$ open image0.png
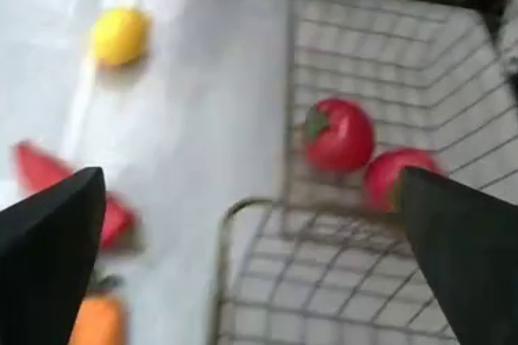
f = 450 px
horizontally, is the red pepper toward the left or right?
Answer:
left
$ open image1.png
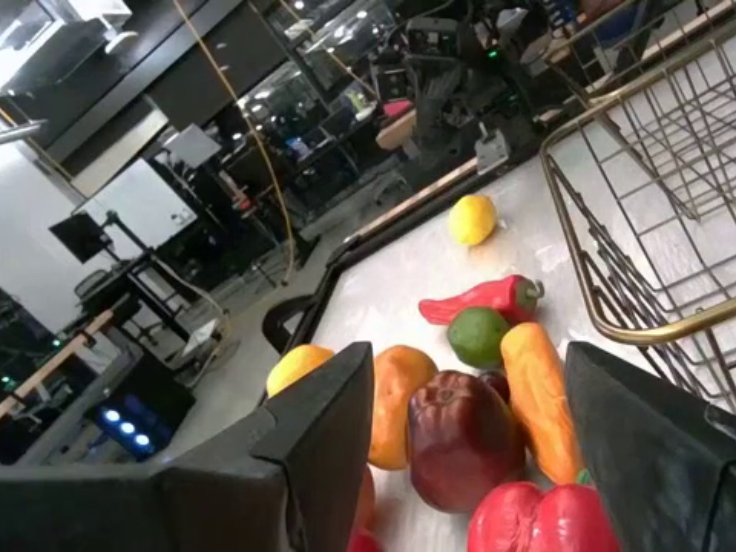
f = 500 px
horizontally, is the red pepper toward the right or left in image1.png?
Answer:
right
